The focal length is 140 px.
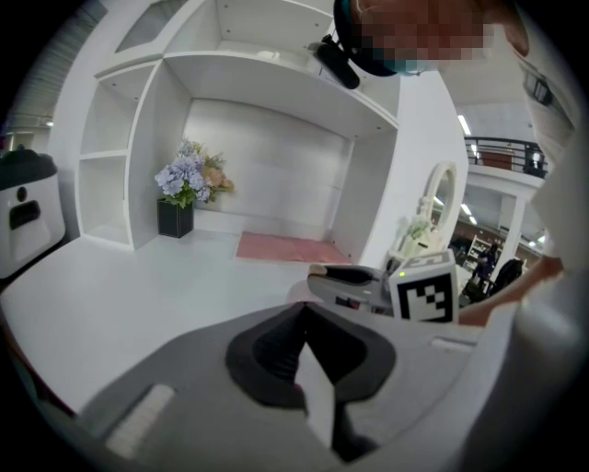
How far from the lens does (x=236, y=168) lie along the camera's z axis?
1.507ft

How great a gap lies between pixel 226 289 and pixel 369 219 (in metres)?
0.463

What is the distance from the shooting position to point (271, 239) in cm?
52.3

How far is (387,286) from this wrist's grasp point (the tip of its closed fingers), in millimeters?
102

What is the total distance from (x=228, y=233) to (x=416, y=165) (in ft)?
3.732

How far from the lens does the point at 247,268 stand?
335mm

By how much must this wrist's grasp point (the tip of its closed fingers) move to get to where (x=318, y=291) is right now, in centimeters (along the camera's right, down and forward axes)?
(2.2, 2.9, 7.9)

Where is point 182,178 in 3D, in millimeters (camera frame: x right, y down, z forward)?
(-282, -137, 270)

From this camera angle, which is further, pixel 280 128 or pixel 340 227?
pixel 340 227

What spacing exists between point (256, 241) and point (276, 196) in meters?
0.193

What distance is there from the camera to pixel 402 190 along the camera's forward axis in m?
0.710

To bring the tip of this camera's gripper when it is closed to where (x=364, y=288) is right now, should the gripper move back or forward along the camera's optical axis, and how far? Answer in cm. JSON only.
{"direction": "forward", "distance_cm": 4.9}

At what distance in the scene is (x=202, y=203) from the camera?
459 millimetres

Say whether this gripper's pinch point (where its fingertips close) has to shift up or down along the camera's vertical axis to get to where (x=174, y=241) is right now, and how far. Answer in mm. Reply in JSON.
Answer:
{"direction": "up", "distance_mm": 33}

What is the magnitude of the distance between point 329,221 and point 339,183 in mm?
178

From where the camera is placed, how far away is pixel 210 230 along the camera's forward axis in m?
0.480

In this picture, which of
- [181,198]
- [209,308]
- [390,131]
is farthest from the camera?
[390,131]

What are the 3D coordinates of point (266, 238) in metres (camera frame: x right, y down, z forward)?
(-0.119, 0.015, 0.522)

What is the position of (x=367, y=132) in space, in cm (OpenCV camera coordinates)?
(25.9, -37.9, 41.5)

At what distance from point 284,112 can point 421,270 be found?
1.981 ft

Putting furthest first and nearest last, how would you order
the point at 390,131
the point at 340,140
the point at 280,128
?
the point at 340,140, the point at 280,128, the point at 390,131

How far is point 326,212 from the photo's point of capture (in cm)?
62.0

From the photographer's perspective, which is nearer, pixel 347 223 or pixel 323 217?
pixel 347 223

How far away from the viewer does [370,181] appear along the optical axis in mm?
449

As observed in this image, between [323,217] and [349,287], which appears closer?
[349,287]

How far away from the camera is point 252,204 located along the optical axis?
0.521m

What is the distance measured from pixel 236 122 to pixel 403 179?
905 mm
